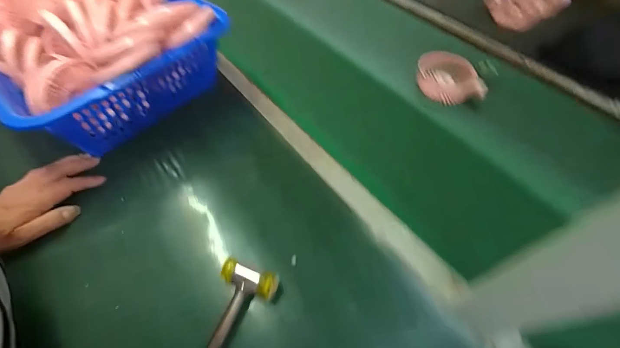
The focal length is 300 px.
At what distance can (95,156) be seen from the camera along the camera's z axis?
0.414m

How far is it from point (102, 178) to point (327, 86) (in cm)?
37.9

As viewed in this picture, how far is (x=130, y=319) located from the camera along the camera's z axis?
334 millimetres

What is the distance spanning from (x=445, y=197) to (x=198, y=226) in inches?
12.69

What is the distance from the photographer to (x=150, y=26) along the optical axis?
1.116 ft

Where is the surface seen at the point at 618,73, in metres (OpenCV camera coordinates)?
(0.519, -0.169, 0.509)

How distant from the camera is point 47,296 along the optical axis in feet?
1.057

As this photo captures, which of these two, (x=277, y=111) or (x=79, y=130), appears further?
(x=277, y=111)

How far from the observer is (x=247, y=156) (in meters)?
0.424

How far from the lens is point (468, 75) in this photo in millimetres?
494

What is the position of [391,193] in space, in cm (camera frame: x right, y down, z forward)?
(11.3, 2.7, 41.6)

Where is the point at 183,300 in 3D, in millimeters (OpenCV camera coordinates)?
(-147, 148, 352)

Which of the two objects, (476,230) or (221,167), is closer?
(476,230)

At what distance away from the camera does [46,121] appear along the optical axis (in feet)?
1.021

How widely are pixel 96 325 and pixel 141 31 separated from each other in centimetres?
32.4

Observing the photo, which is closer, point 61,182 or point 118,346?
point 118,346

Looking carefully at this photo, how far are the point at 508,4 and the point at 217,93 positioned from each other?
63.1 centimetres

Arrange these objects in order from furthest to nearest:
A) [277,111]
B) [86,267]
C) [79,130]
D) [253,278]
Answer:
[277,111] > [79,130] > [86,267] > [253,278]

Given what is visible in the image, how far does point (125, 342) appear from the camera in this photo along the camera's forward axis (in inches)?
12.76

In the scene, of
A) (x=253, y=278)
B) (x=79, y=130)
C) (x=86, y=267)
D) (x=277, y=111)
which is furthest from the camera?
(x=277, y=111)

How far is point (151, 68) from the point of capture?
0.365 metres

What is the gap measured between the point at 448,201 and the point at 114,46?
1.436 feet

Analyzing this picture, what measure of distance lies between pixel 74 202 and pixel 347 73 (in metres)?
0.456
